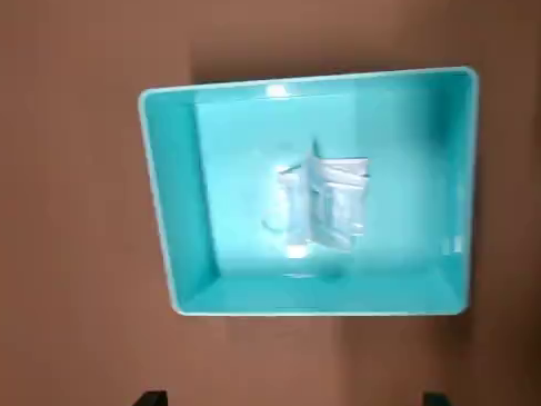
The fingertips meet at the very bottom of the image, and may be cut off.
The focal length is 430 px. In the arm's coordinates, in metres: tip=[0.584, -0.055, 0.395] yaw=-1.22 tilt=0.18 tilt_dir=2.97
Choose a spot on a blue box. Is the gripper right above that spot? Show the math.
Blue box: at (219, 139)
Spot straight below the gripper: (348, 211)
Error right in the picture ≈ -0.157 m
Error up in the picture ≈ 0.086 m
Picture right, in the arm's axes = (cos(yaw), sin(yaw)) = (cos(-1.22), sin(-1.22)) = (0.344, -0.939)
Picture up, in the arm's axes = (-sin(yaw), cos(yaw)) = (0.939, 0.344)
Move = error right × picture right + error up × picture up = -0.157 × (0.344, -0.939) + 0.086 × (0.939, 0.344) = (0.027, 0.177) m
Target = tip + move = (0.584, -0.055) + (0.027, 0.177) = (0.611, 0.122) m
Length of the move = √(0.027² + 0.177²) = 0.179 m
Lined up (within 0.02 m)? 0.179 ≥ 0.02, so no
